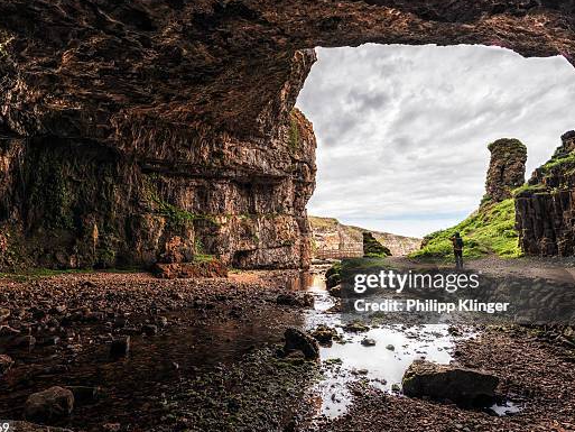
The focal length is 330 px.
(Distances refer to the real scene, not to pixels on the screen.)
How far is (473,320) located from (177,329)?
12.5m

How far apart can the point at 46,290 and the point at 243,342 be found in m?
12.5

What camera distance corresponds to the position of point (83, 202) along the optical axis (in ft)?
86.6

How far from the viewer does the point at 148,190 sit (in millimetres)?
33340

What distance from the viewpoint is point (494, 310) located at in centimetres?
1559

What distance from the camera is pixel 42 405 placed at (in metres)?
5.15

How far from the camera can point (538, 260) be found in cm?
1786

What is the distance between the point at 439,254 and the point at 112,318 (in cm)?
2504

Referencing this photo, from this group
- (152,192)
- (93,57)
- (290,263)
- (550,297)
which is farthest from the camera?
(290,263)

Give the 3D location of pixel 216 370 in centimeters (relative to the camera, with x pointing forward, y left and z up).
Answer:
(778, 167, -364)

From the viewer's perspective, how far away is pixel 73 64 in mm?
15546

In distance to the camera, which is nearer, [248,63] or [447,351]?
[447,351]

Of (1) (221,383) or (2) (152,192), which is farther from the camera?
(2) (152,192)

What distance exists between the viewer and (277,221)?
157ft

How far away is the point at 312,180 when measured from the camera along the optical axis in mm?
54407

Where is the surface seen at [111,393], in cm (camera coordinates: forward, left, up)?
(624, 336, -337)

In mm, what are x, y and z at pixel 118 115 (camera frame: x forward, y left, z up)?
(23612, 12263, 7300)

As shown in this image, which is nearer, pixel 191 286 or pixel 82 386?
pixel 82 386

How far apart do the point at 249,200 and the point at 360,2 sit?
35.6 m

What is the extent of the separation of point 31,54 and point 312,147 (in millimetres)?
42804

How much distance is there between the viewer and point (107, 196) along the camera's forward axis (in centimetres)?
2795

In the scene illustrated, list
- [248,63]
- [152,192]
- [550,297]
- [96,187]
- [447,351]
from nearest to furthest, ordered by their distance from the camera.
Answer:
[447,351], [550,297], [248,63], [96,187], [152,192]

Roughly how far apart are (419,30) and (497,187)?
3164 cm
